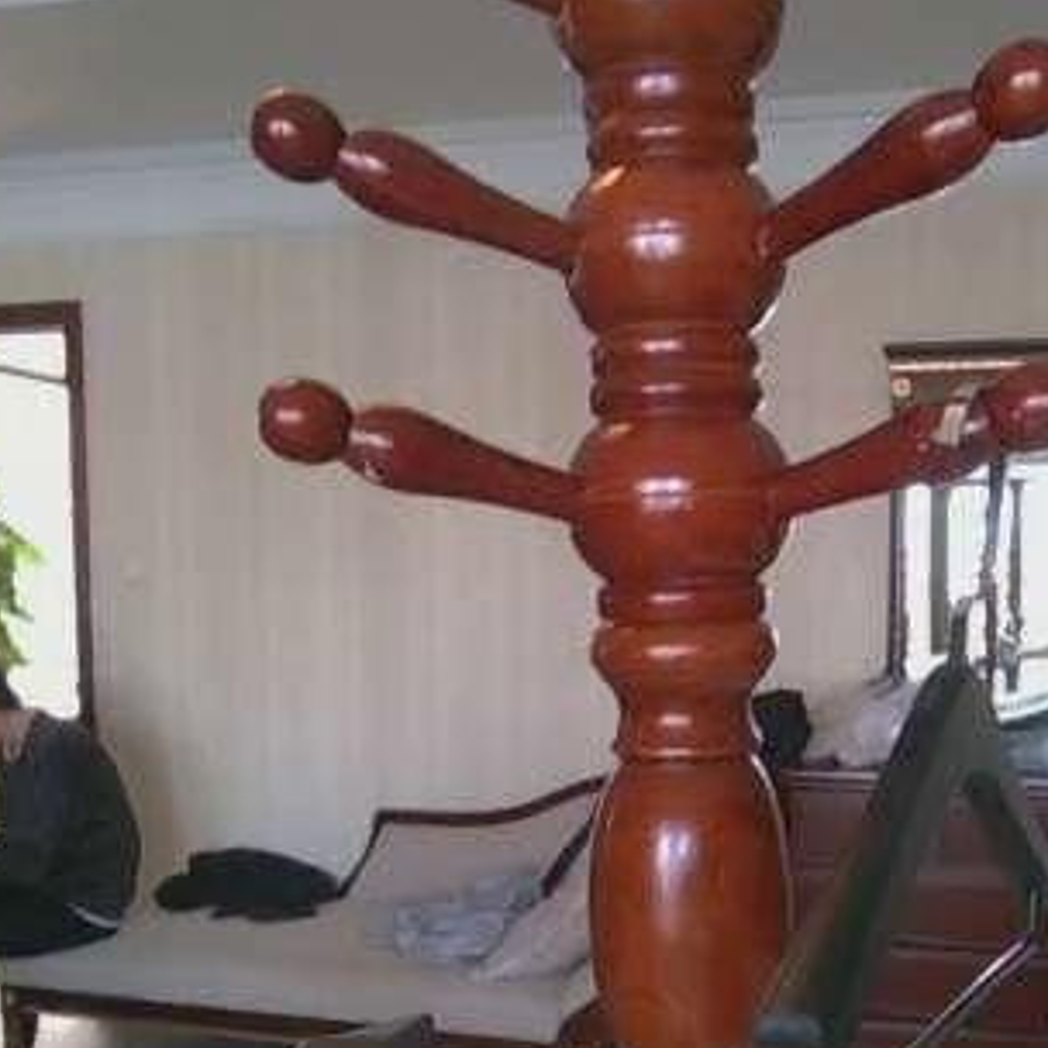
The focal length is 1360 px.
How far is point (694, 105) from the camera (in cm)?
49.8
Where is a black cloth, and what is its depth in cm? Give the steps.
Location: (67, 832)
Endpoints: (33, 888), (75, 725)
Apparent size = sqrt((75 - 33)^2 + (888 - 725)^2) = 168 px
True size: about 41.3 cm
Distance from the camera = focal length * true size / apparent size = 1360 * 41.3 / 168 = 334.3 cm
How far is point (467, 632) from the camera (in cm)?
385.0
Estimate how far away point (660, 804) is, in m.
0.53
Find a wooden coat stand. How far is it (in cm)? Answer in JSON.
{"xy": [680, 494], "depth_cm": 50.3}
